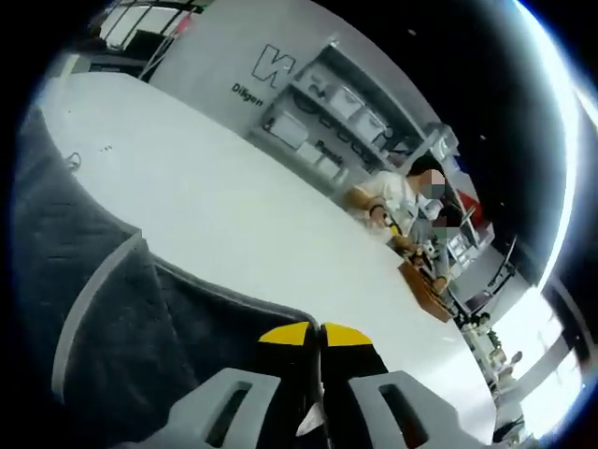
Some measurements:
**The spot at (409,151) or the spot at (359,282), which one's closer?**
The spot at (359,282)

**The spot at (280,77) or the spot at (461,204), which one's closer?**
The spot at (280,77)

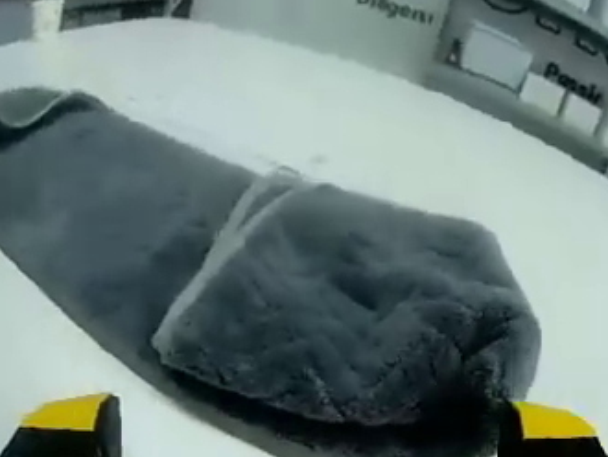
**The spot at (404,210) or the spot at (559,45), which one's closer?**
The spot at (404,210)

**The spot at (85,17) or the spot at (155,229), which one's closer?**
The spot at (155,229)

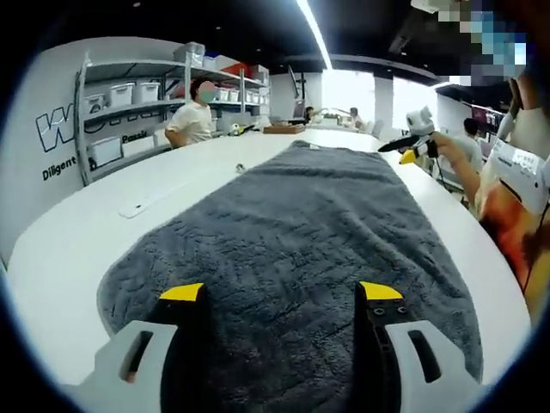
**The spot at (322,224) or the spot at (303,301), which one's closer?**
The spot at (303,301)

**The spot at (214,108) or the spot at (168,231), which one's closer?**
The spot at (168,231)

